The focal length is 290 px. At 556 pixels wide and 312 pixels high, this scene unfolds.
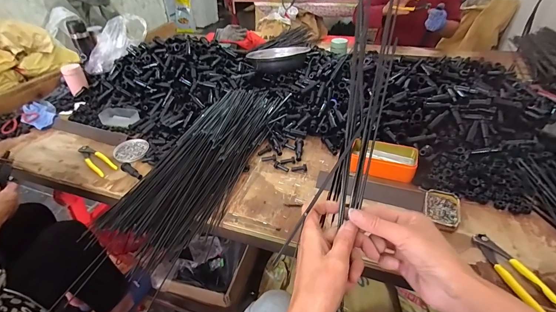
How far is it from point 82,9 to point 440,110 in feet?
8.42

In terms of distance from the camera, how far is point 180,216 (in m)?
0.59

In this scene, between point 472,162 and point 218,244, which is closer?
point 472,162

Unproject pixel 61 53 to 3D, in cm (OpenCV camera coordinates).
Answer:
(-143.2, -67.6, 188.6)

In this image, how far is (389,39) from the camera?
1279 millimetres

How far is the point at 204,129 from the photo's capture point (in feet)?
2.52

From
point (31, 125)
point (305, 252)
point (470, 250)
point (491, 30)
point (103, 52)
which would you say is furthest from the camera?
point (491, 30)

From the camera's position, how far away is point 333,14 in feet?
7.24

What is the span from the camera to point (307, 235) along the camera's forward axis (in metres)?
0.32

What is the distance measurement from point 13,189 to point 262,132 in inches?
23.48

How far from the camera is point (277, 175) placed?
27.31 inches

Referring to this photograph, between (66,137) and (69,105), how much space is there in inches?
8.16

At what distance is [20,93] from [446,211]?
1.29 m

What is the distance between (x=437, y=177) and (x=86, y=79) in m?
1.17

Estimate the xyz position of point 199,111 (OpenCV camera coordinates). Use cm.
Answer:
(-23.7, -13.2, 87.0)

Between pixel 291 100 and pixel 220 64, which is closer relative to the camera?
pixel 291 100

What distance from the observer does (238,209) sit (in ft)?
2.03

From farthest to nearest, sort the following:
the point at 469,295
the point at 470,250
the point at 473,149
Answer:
the point at 473,149 → the point at 470,250 → the point at 469,295

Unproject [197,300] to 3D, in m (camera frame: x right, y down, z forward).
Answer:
(-0.285, 0.512, 1.023)

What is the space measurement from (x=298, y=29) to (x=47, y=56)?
1.60 meters

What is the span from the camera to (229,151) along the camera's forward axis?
70.5 centimetres

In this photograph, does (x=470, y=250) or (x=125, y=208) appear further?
(x=125, y=208)

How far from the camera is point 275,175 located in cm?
69.5
